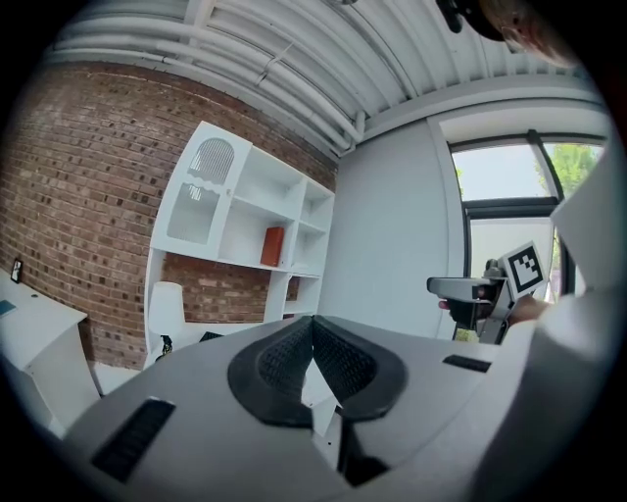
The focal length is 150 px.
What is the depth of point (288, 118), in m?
1.07
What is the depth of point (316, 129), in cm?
118.7
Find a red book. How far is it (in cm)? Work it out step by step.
Position in the image: (272, 246)
Endpoints: (269, 265), (276, 227)
Span in pixels = sqrt((276 - 269)**2 + (265 - 227)**2) = 39 px
Real span ~ 25.2 cm
Depth = focal length * real span / span in pixels = 150 * 25.2 / 39 = 96.9 cm
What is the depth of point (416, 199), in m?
0.93
